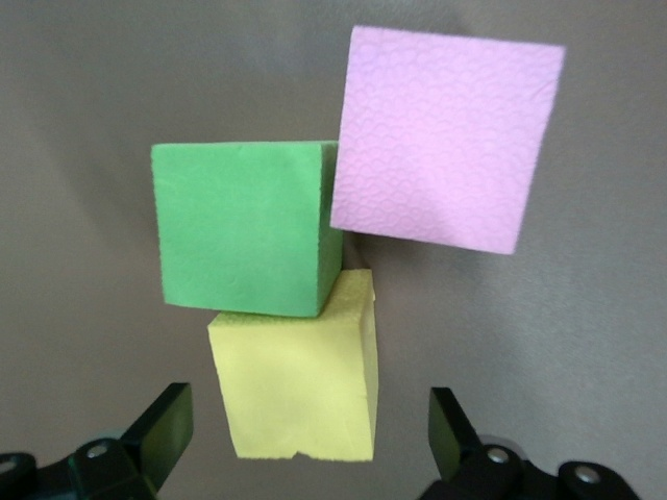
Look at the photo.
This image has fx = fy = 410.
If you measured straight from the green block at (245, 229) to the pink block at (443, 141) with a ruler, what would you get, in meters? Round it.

0.07 m

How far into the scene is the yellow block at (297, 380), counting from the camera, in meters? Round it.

0.15 m

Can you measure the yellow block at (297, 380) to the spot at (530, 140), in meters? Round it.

0.11 m

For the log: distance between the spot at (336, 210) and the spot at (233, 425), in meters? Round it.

0.10 m

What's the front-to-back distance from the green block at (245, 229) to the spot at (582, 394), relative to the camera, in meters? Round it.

0.06 m

